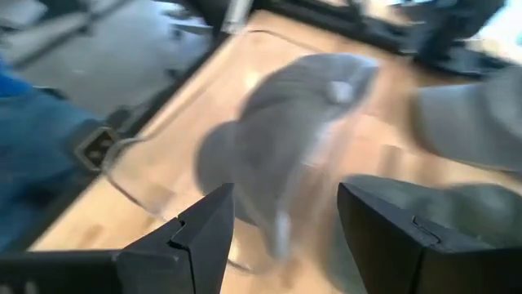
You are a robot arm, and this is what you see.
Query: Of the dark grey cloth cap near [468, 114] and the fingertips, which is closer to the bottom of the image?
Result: the fingertips
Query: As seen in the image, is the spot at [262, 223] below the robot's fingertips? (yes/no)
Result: yes
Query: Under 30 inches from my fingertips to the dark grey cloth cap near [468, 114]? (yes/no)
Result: yes
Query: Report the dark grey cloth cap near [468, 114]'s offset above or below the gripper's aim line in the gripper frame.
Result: down: 1.3 inches
